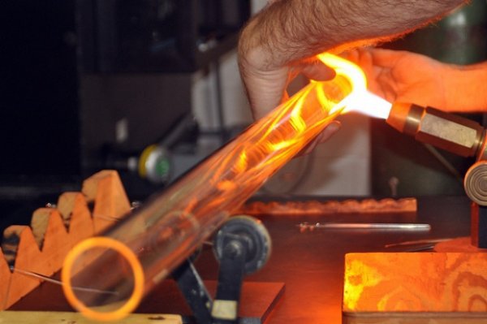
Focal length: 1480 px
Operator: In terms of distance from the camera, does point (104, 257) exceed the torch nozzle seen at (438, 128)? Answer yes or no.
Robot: no
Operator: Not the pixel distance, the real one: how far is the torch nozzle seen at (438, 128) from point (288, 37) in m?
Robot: 0.20
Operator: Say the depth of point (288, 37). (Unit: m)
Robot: 1.67
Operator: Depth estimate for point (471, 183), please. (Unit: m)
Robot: 1.68
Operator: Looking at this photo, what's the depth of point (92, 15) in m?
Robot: 2.47
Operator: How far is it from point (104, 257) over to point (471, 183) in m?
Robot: 0.52
